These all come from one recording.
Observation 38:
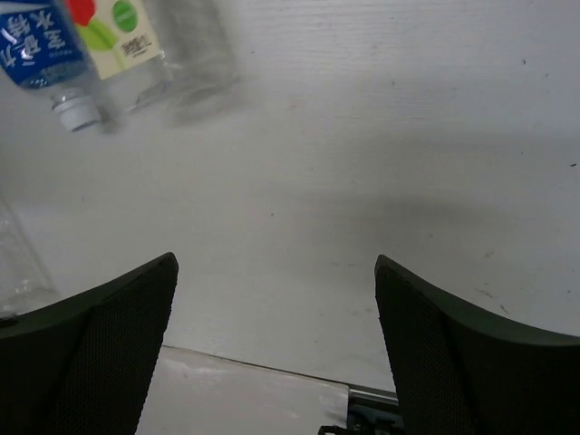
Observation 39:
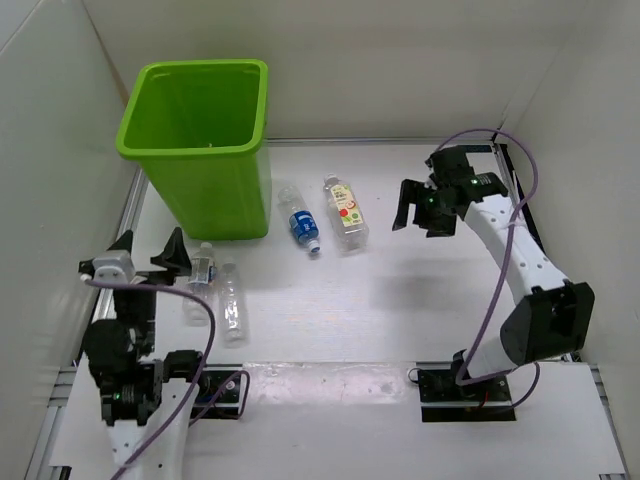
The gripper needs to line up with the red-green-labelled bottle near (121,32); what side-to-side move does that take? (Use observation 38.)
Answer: About 0.095 meters left.
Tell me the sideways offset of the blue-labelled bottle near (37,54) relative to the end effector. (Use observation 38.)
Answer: 0.189 meters left or so.
